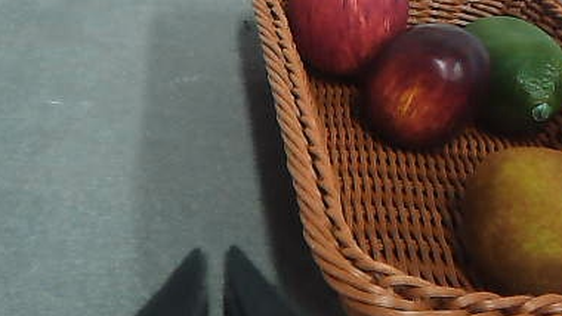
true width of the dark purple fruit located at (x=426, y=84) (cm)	6.8
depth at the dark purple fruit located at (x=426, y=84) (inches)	12.8
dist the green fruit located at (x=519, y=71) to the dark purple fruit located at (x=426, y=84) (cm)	6.3
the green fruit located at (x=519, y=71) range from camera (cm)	35.1
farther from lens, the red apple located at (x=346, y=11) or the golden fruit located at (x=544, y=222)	red apple
